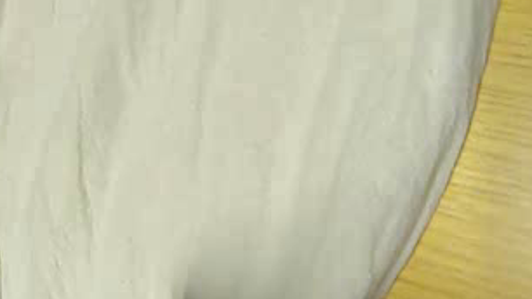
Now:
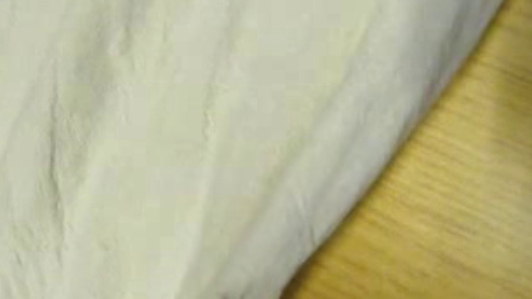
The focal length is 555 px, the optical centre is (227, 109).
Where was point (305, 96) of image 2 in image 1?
[281, 72]
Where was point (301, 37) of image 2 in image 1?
[272, 27]
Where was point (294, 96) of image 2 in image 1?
[273, 74]
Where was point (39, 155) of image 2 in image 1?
[72, 167]
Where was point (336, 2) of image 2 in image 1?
out of view
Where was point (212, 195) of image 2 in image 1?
[220, 168]
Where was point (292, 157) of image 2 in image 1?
[278, 122]
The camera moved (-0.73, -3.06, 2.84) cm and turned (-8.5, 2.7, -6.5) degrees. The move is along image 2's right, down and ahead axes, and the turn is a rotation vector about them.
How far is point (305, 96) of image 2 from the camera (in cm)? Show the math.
Match in image 1: (281, 72)
Lens distortion: too large to triangulate
Depth by eye ≈ 12.8 cm
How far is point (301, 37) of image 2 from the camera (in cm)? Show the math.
Match in image 1: (272, 27)
Lens distortion: too large to triangulate
Depth by eye ≈ 12.9 cm
